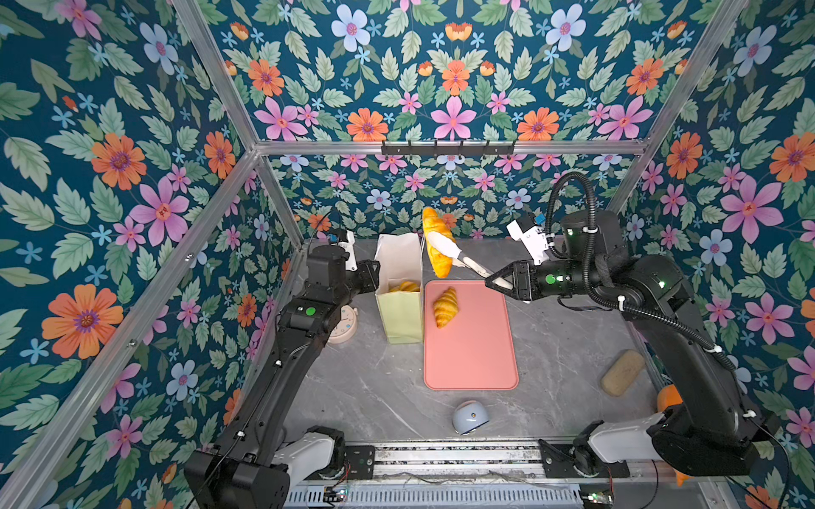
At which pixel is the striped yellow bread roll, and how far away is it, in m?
(406, 286), 0.952 m
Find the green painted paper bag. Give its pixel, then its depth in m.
(399, 291), 0.761 m
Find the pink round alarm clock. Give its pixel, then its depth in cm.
(344, 332), 95.1 cm
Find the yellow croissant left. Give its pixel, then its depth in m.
(445, 306), 0.985 m
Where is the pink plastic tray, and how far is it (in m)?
(468, 345), 0.966 m
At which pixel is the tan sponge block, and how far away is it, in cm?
(616, 379), 85.6 cm
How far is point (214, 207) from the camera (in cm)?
77.0
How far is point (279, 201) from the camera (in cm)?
108.8
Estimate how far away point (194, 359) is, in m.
0.757
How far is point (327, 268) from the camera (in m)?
0.532
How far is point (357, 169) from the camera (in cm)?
102.7
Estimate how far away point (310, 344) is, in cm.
48.6
